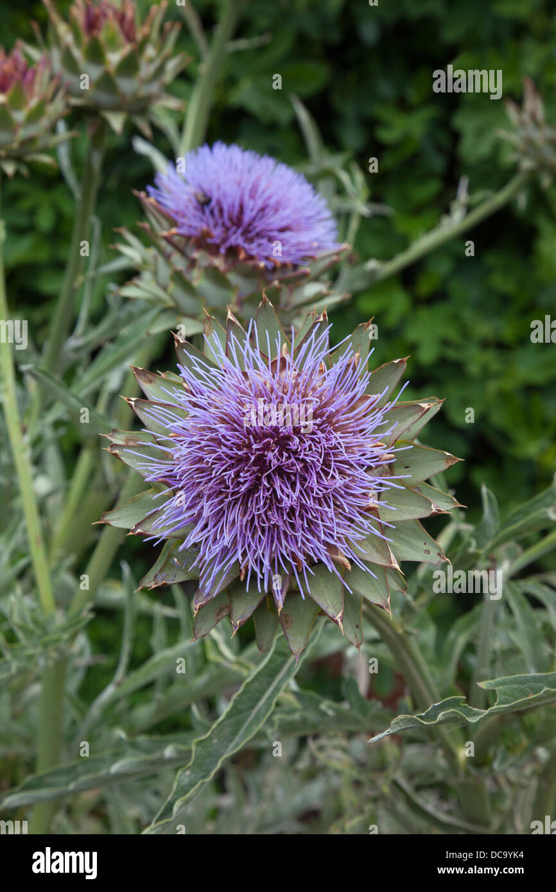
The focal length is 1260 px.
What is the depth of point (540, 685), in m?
0.45
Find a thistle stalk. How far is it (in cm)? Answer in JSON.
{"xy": [76, 244], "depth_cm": 62.5}
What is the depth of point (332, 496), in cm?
45.2
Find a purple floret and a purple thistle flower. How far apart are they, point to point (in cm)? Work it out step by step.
Purple floret: at (270, 461), depth ≈ 45.1 cm
Purple thistle flower: at (281, 477), depth ≈ 45.2 cm
Difference across the image ≈ 0.7 cm
Depth difference = 45.2 - 45.1 = 0.1 cm
Distance = √(difference across the image² + depth difference²) = √(0.7² + 0.1²) = 0.7 cm
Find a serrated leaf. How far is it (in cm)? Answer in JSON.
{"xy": [228, 733], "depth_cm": 47.0}
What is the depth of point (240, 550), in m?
0.44
